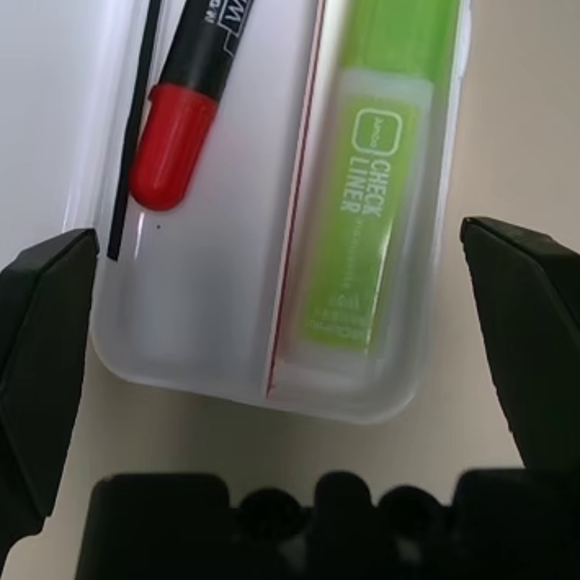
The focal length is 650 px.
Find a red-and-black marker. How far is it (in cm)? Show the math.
Position in the image: (193, 77)
Opposite edges: (186, 4), (244, 23)
Span in pixels = sqrt((244 - 186)^2 + (23 - 4)^2) = 61 px
Actual span: about 1.6 cm
Distance from the camera = focal length * actual span / span in pixels = 650 * 1.6 / 61 = 17.0 cm
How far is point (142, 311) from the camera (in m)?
0.178
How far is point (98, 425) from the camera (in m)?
0.180
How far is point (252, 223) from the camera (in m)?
0.178
